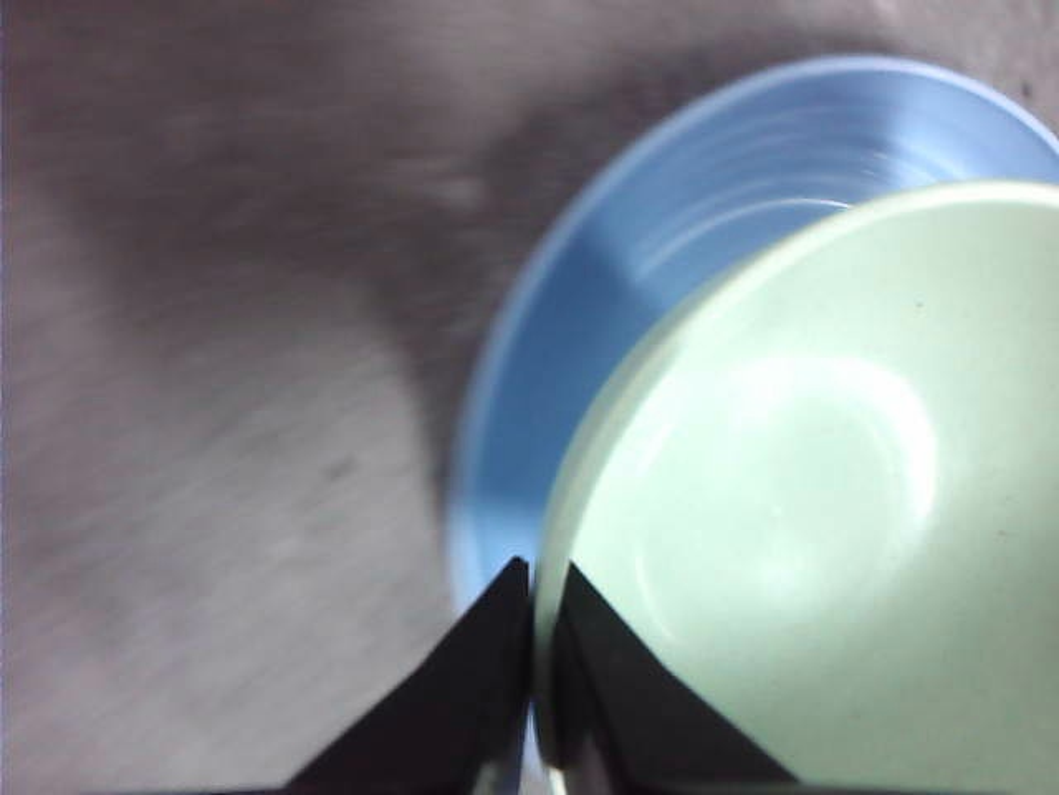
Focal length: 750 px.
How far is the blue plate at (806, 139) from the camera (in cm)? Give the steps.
Actual size ≈ 14.8 cm
Edge pixels: (457, 443), (964, 77)
Size in pixels = √((964 − 457)² + (443 − 77)²) = 625 px
Distance = focal length × actual size ÷ size in pixels = 750 × 14.8 ÷ 625 = 17.8 cm
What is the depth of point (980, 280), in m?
0.14
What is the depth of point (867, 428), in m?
0.17
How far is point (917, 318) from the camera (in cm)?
14.9
